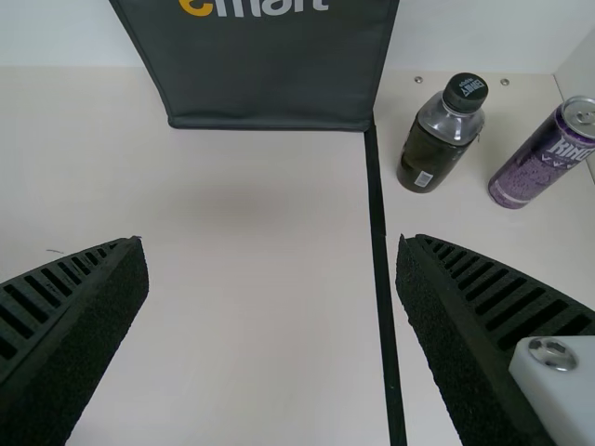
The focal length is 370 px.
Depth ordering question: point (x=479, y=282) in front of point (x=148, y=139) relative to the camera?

Yes.

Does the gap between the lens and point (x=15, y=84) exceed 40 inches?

No.

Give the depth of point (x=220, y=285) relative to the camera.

17.4 inches.

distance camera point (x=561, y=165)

15.5 inches.

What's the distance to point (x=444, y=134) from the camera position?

15.4 inches.

